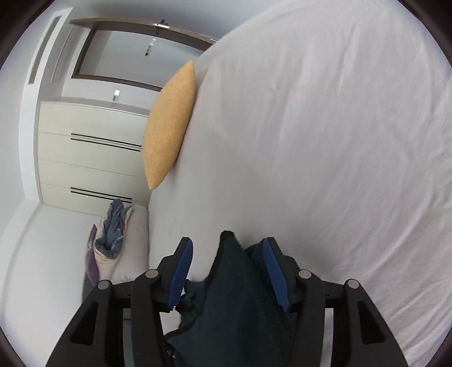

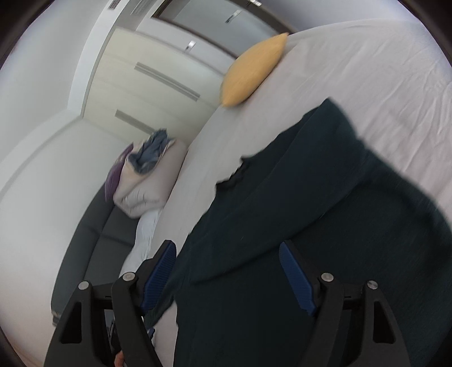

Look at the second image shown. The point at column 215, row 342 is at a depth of 18.7 cm.
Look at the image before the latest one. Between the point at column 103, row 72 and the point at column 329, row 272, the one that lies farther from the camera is the point at column 103, row 72.
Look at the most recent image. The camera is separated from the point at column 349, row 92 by 18.1 cm.
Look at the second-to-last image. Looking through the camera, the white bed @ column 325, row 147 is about 11.3 cm away.
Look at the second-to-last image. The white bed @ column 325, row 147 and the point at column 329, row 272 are 9.1 cm apart.
